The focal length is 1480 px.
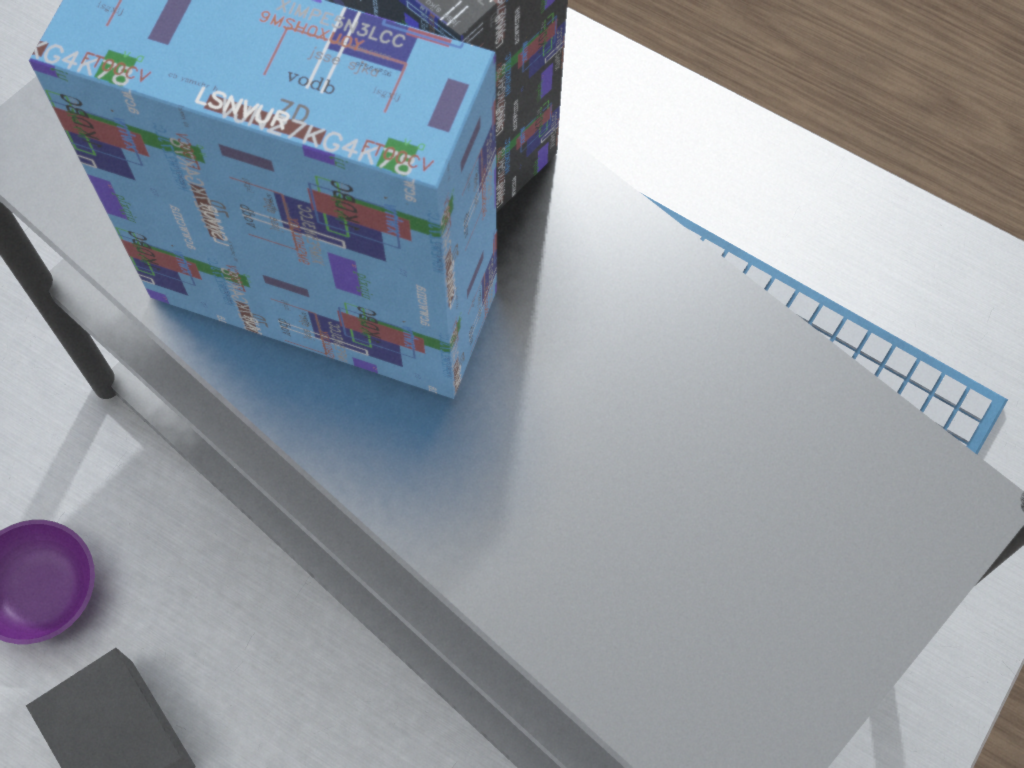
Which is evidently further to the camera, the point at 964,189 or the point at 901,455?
the point at 964,189

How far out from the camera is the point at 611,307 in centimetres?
69.8

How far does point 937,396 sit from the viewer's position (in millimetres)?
1008

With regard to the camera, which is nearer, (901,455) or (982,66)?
(901,455)

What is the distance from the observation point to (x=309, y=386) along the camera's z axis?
68.2 cm

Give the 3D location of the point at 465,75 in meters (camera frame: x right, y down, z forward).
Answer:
(-0.016, -0.108, 0.516)

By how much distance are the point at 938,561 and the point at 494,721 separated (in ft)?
1.179

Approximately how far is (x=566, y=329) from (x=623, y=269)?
0.137 feet

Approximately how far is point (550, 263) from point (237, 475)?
0.359 m

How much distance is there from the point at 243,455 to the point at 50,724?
8.57 inches

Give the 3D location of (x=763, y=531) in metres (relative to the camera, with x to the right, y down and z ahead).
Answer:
(0.112, 0.066, 0.658)

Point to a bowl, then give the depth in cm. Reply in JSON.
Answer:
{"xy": [42, 580], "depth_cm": 96.6}

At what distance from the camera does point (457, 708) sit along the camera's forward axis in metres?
0.925

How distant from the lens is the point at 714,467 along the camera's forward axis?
66.9 centimetres

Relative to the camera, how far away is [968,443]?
99.5cm

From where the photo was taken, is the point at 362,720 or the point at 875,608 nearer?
the point at 875,608

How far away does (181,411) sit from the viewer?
0.837m

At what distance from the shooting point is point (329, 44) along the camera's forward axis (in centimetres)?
52.0
